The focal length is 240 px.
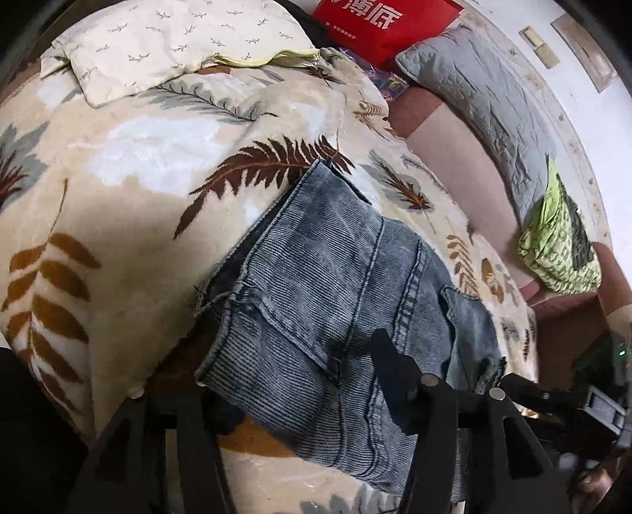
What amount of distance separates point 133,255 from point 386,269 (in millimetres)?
149

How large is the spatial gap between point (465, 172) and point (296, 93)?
54.3 centimetres

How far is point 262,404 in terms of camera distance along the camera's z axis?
81 millimetres

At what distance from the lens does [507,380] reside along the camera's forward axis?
124 mm

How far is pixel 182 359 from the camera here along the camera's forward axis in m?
0.096

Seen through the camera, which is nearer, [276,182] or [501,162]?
[276,182]

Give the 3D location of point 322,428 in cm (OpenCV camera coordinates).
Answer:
(0.3, 6.8, 9.0)

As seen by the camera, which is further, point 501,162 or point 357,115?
point 501,162

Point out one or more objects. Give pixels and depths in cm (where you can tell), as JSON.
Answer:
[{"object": "green patterned cloth", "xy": [560, 241]}, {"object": "red bag", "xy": [379, 23]}, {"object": "grey quilted pillow", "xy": [486, 103], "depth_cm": 38.1}, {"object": "cream pillow", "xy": [170, 43]}, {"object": "leaf-print blanket", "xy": [130, 189], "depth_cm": 10.4}]

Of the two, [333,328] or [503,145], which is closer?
[333,328]

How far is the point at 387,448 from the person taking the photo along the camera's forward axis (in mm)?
102

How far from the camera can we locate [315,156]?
8.80 inches

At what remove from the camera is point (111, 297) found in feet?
0.275

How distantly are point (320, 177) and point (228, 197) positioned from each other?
7.0 centimetres

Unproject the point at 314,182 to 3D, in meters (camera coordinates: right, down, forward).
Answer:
(0.000, -0.062, 0.161)

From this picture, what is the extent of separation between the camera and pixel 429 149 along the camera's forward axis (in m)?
0.523

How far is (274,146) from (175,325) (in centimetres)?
13.6

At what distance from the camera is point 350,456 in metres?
0.090
